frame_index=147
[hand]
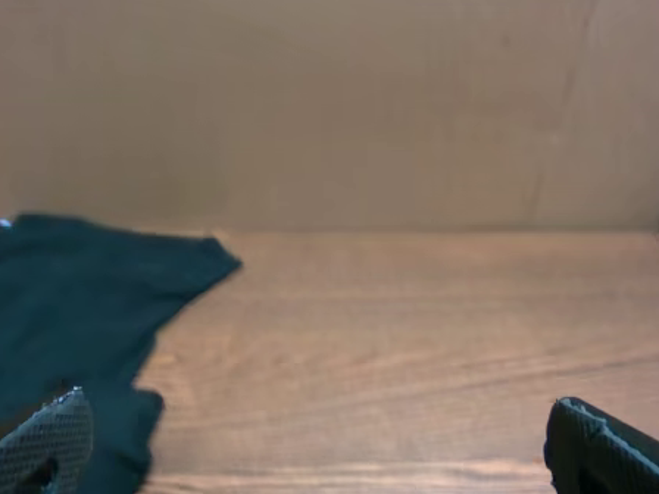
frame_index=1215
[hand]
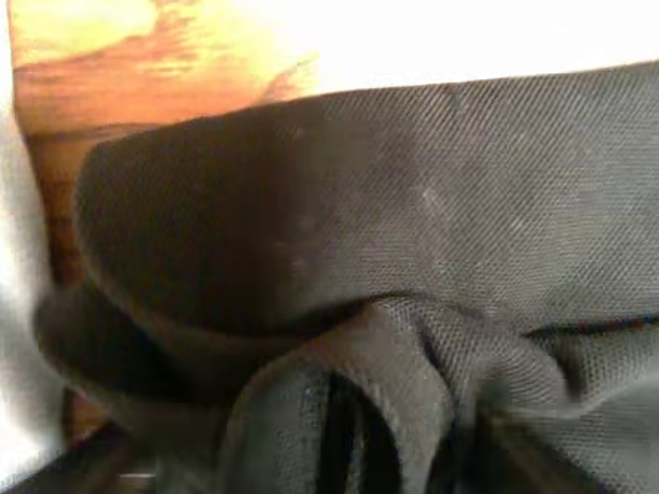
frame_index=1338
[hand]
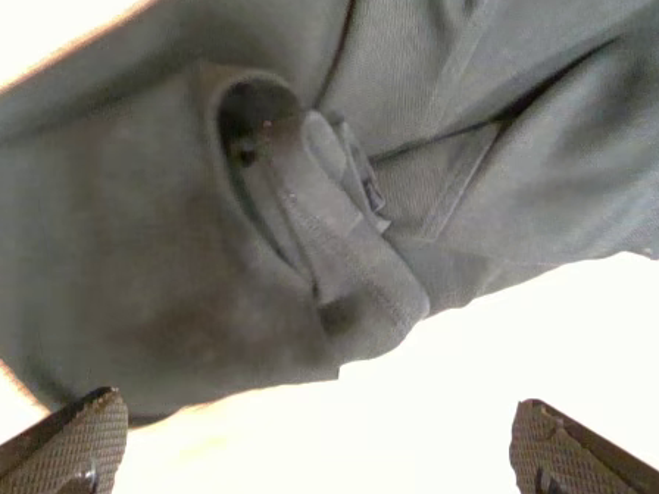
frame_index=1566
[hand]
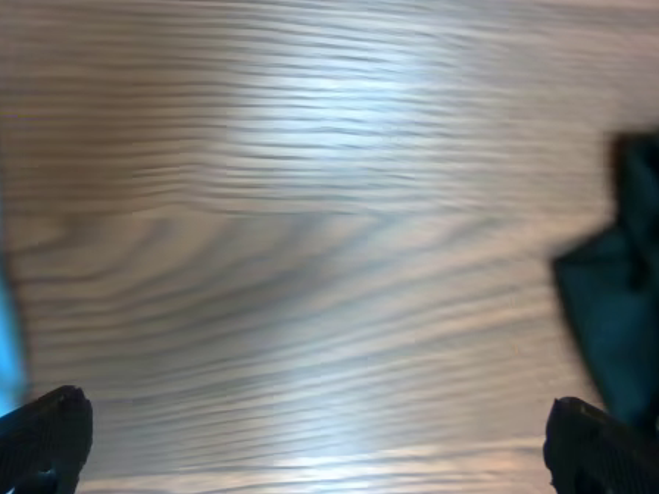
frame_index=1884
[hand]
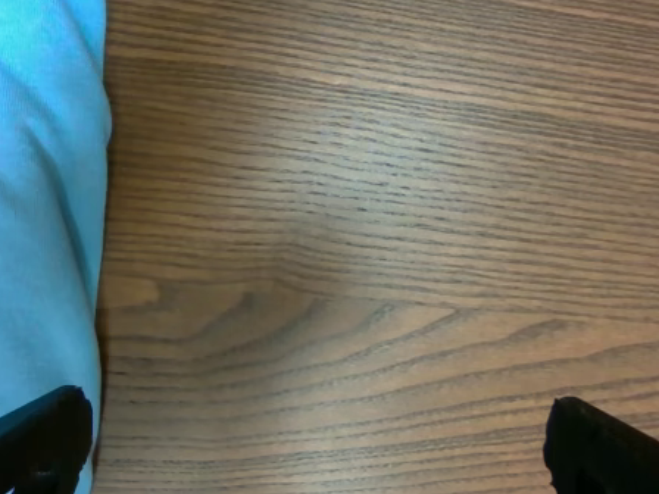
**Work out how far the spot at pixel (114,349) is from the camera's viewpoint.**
Approximately 20.0 centimetres.

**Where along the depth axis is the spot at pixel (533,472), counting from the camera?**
Approximately 23.9 centimetres.

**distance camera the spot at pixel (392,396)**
Approximately 22.1 centimetres.

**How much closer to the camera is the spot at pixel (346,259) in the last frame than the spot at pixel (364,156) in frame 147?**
40.2 centimetres.

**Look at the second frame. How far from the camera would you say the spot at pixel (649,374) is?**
Approximately 9.4 centimetres.

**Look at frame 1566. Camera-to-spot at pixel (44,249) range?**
Approximately 18.7 centimetres.

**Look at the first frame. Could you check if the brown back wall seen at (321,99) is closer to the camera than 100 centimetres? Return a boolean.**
True

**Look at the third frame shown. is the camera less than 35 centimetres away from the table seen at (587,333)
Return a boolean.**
True

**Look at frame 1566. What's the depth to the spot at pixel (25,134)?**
Approximately 17.6 centimetres.

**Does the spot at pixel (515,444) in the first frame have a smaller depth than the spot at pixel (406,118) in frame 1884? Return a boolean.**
False

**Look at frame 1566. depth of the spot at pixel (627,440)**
Approximately 7.4 centimetres.

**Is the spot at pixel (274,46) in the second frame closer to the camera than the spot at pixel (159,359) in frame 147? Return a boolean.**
True

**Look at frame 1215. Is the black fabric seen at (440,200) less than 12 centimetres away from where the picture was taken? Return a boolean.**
True

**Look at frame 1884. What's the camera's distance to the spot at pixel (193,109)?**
Approximately 18.9 centimetres.

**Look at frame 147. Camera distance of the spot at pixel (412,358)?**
Approximately 44.8 centimetres.

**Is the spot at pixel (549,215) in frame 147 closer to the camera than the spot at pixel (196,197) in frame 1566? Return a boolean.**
False

